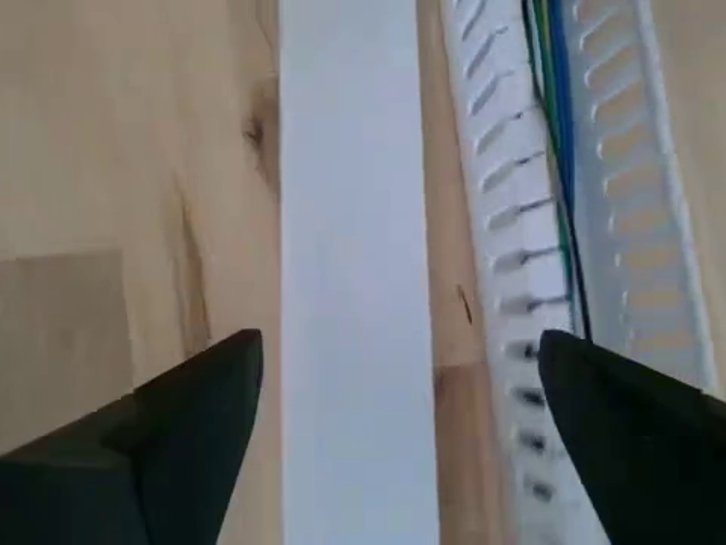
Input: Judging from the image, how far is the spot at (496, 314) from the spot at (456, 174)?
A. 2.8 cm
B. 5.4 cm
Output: B
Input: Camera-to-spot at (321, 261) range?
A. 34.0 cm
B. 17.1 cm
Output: B
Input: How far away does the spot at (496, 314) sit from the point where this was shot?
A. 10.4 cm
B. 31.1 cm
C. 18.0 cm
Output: C
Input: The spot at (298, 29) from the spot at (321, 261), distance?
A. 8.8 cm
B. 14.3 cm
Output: A
